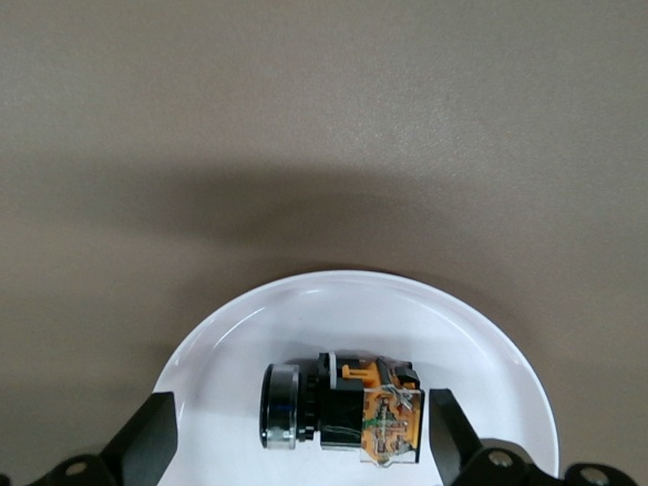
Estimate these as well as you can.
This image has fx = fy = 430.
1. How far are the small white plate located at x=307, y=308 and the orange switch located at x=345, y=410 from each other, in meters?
0.045 m
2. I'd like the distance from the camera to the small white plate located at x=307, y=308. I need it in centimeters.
19.0 cm
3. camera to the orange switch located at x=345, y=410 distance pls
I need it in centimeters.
17.4 cm
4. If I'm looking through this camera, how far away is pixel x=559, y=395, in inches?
7.9 in
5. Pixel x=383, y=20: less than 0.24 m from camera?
yes
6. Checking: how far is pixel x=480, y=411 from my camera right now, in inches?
7.8 in
